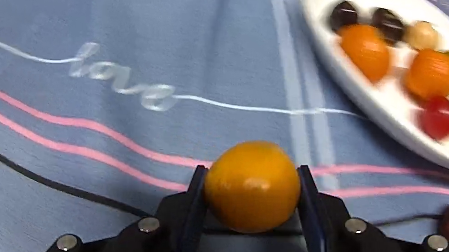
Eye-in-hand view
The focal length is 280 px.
Question: Thinking about the orange fruit at (252, 185), would the red fruit at (437, 118) need to go farther away from the camera or closer to the camera to end up in the same spot?
Answer: closer

Question: Based on the photo, is the orange fruit at (252, 185) too wide to grip with fingers that open to 20 mm?
Answer: Yes.

Question: right or left: where does the orange-yellow fruit at (432, 71) have to go to get to the orange fruit at (252, 185)?
Answer: left

Question: Judging by depth from the camera, is the orange fruit at (252, 185) closer or farther than the orange-yellow fruit at (432, 71)?
Answer: closer

Question: with the orange-yellow fruit at (432, 71) as reference, is the orange fruit at (252, 185) up or down in the image
Answer: down

Question: Which horizontal direction should the red fruit at (437, 118) be moved so that it is in the centre of the image, not off to one side?
Answer: left

Question: If the orange-yellow fruit at (432, 71) is your reference, is the red fruit at (437, 118) up or down in this image?
Answer: down

